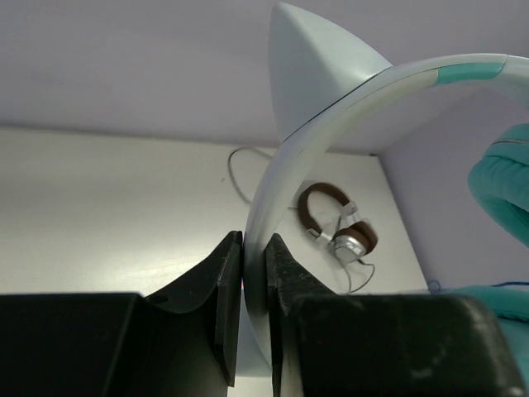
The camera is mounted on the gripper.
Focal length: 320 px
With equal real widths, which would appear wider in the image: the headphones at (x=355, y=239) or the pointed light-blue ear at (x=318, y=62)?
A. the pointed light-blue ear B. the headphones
A
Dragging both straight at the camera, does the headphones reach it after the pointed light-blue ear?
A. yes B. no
A
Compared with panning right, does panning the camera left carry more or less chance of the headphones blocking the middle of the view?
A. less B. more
A
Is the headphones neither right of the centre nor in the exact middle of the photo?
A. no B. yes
A
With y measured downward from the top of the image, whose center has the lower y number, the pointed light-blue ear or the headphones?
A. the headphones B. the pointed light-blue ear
B
